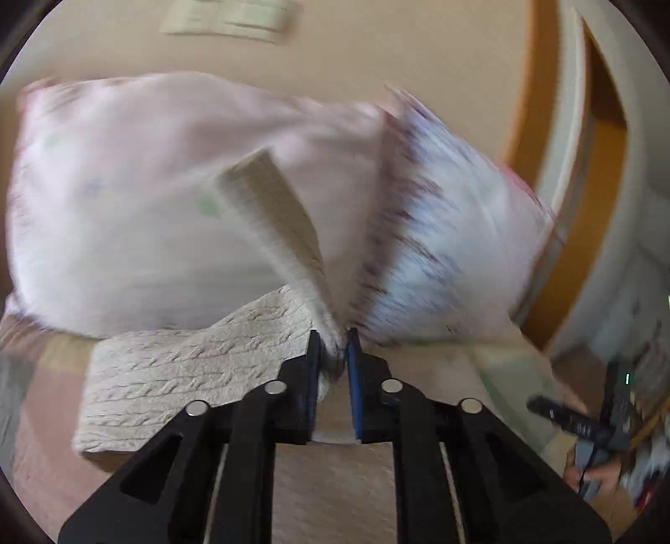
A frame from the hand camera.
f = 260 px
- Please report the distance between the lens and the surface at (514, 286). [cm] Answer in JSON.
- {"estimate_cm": 35.7}
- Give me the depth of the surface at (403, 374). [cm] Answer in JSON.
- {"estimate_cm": 33.4}
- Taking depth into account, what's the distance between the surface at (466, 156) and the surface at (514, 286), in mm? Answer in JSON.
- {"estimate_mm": 226}
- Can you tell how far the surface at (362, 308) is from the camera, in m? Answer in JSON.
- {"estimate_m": 0.368}
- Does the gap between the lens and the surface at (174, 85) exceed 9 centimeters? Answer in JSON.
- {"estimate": true}
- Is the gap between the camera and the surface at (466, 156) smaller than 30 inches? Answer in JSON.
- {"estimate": true}
